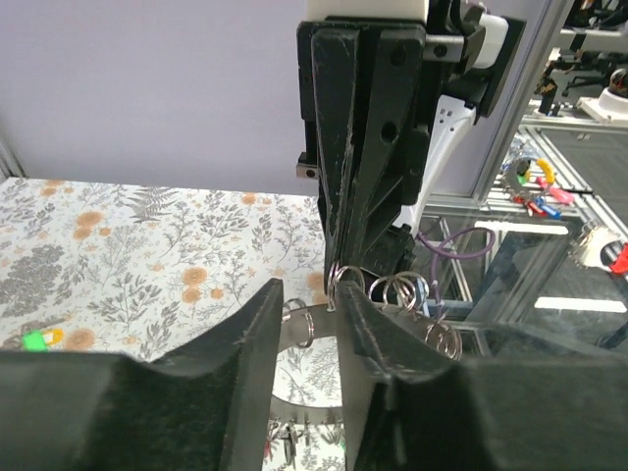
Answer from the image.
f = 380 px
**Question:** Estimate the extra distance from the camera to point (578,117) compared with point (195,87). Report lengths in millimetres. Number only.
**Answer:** 455

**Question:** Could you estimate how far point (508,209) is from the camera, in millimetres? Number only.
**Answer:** 815

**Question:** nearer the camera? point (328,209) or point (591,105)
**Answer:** point (328,209)

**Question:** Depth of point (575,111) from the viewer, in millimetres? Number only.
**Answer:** 1212

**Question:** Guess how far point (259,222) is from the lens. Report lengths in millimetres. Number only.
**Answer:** 734

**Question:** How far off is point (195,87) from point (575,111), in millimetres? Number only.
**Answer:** 1178

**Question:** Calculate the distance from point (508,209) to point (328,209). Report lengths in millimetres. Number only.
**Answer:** 752

